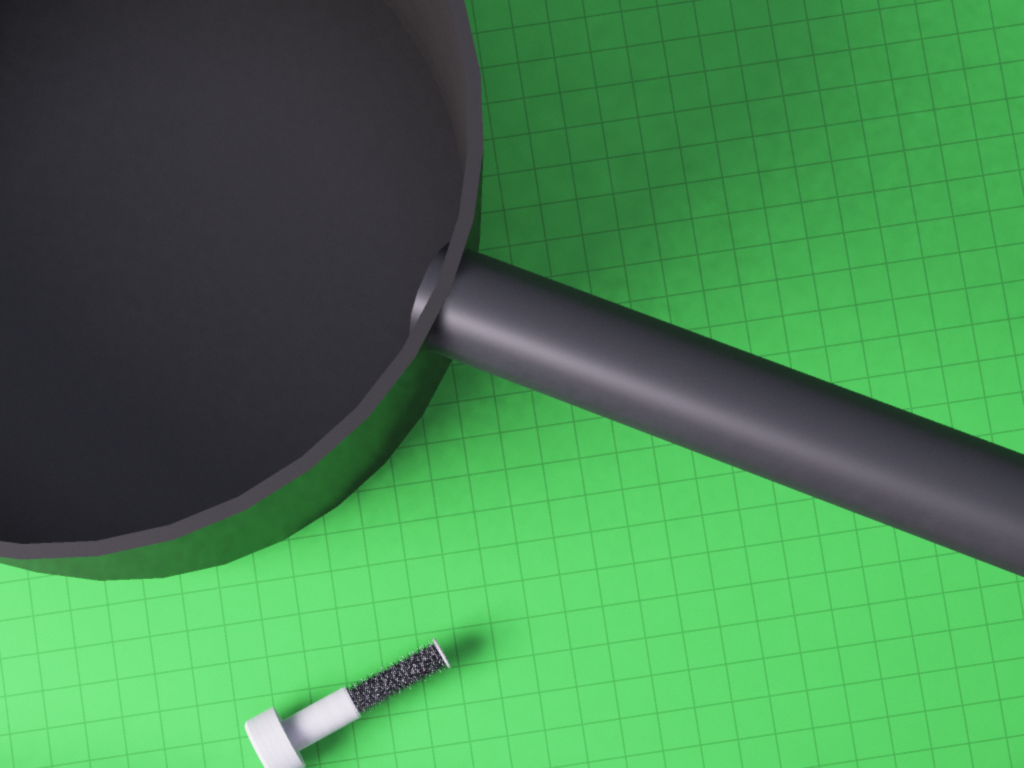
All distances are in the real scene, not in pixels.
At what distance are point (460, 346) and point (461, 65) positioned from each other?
57 mm

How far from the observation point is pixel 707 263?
2.069 feet

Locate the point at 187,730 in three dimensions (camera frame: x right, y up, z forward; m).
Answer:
(-0.073, -0.078, 0.616)

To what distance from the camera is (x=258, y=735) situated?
602 millimetres

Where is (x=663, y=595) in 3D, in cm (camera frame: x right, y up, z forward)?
(3.4, -4.8, 62.0)

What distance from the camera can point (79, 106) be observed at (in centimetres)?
63.3

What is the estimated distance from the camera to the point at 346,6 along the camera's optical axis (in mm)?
636

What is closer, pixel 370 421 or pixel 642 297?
pixel 370 421

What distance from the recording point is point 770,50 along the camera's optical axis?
0.64m

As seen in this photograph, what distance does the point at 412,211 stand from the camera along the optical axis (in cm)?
62.9

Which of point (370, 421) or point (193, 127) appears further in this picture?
point (193, 127)

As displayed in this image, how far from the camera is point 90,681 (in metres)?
0.62

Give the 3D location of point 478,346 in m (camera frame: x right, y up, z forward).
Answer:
(-0.007, 0.007, 0.534)

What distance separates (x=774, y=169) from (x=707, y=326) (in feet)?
0.13

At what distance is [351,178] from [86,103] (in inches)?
2.51

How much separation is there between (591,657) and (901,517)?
12.3 centimetres

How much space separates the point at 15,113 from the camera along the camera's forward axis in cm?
63.3

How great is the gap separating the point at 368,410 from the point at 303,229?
108 mm

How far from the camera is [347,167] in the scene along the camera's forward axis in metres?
0.63

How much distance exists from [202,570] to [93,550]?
9.6cm
